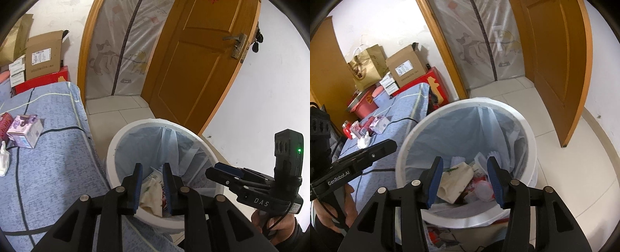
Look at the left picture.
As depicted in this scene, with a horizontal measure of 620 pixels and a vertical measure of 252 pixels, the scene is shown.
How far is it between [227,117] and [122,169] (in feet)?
3.39

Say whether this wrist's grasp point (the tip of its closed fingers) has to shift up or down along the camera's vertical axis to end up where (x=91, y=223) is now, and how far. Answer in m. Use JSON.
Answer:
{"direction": "down", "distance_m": 0.019}

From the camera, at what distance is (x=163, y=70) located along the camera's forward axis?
107.5 cm

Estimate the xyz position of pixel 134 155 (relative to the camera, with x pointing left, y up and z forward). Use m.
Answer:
(0.047, -0.048, 0.284)

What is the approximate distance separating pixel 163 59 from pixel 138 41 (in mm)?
346

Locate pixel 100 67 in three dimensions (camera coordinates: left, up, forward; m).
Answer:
(0.541, 0.693, 0.999)

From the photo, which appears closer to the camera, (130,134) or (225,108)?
(130,134)

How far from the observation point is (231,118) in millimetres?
889

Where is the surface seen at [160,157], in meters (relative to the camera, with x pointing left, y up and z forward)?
(-0.021, -0.064, 0.337)

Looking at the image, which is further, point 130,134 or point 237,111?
point 237,111

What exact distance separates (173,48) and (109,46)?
621mm

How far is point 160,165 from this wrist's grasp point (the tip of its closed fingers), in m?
0.22

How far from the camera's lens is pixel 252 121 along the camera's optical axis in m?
0.73

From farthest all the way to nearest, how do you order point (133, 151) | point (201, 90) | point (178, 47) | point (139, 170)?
1. point (178, 47)
2. point (201, 90)
3. point (133, 151)
4. point (139, 170)

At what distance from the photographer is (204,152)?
11.15 inches

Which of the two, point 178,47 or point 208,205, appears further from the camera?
point 178,47

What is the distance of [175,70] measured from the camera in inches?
35.90

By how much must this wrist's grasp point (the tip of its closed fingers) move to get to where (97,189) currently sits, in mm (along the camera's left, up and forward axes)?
(78, -40, 8)

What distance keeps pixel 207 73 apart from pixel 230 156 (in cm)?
78.6

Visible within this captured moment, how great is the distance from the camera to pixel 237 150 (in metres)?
0.90

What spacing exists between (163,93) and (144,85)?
17.84 inches

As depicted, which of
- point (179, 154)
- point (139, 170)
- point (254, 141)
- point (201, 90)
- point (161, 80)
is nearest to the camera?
point (139, 170)

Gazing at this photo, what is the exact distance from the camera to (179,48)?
2.702 feet

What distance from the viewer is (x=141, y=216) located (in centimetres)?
12.6

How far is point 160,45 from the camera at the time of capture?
1.05 metres

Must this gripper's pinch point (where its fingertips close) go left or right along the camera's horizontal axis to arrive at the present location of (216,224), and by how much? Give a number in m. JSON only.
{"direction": "right", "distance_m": 0.038}

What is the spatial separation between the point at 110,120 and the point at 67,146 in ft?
3.08
